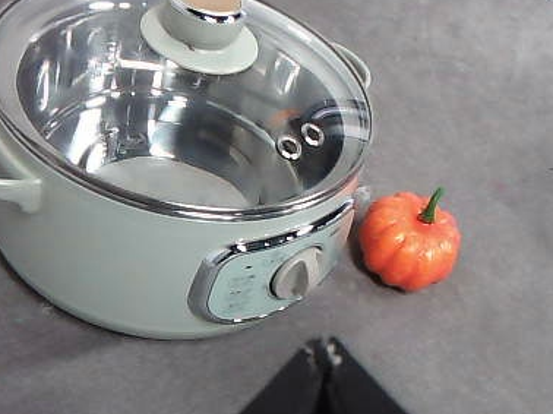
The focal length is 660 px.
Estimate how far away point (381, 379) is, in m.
0.475
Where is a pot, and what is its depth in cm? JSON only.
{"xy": [173, 130], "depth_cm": 52.6}
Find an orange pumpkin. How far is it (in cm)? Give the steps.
Position in the image: (410, 239)
Opposite edges: (396, 193), (423, 287)
Size in pixels = sqrt((423 - 396)^2 + (287 - 193)^2) = 98 px
True size: about 8.0 cm
Distance from the camera = focal length * true size / size in pixels = 660 * 8.0 / 98 = 53.9 cm
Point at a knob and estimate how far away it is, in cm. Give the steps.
Position in the image: (300, 272)
Opposite edges: (275, 296), (323, 253)
Size in pixels = sqrt((323 - 275)^2 + (296 - 253)^2) = 64 px
True size: about 4.0 cm
Distance from the camera = focal length * true size / size in pixels = 660 * 4.0 / 64 = 41.2 cm
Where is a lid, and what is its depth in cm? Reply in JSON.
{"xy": [176, 94], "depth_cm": 49.7}
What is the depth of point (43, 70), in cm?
41.9
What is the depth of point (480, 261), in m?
0.594
